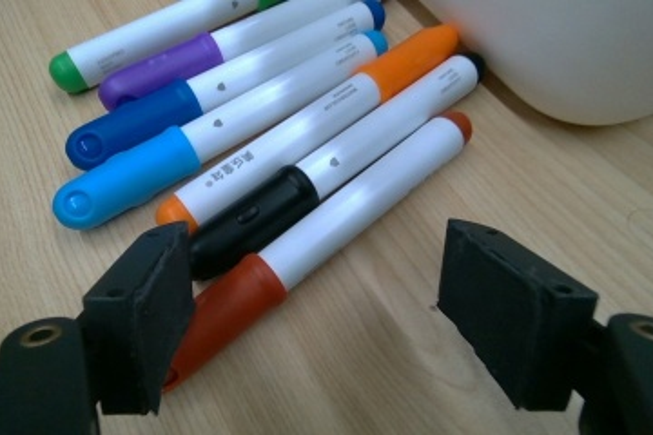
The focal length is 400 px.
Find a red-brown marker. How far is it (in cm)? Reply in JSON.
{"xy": [325, 252], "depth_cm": 11.8}
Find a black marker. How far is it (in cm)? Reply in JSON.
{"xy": [262, 218], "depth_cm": 11.9}
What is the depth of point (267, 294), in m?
0.110
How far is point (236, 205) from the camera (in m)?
0.119
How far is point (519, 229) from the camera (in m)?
0.132
